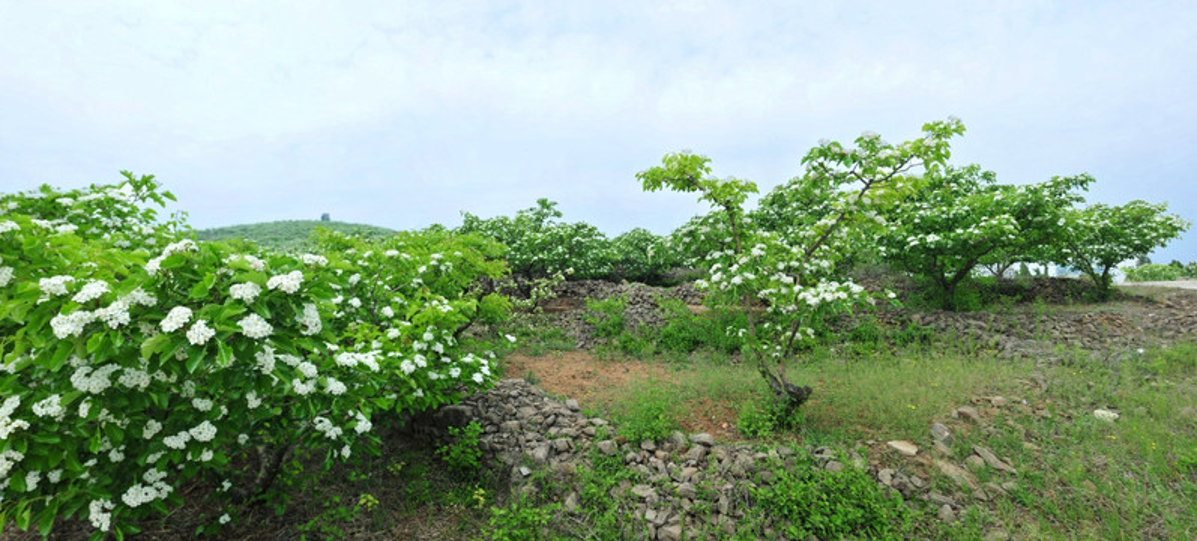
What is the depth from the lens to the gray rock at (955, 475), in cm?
469.1
